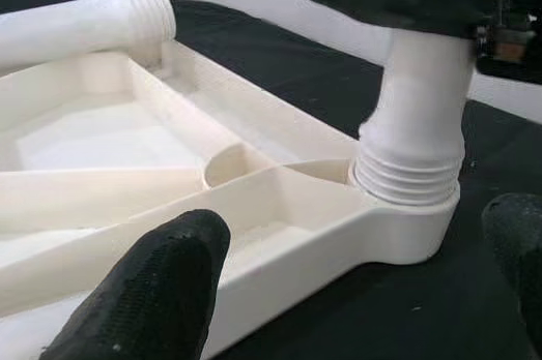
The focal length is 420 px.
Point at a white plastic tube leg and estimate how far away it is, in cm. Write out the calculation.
Pixel: (131, 13)
Edge pixels: (77, 1), (87, 52)
Apparent size = √((87 − 77)² + (52 − 1)²) = 52 px
Real size ≈ 4.1 cm
Distance from the camera = focal length × real size ÷ apparent size = 420 × 4.1 ÷ 52 = 33.1 cm
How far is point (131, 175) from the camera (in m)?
0.21
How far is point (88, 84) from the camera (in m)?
0.36
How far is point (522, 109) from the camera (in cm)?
41.7
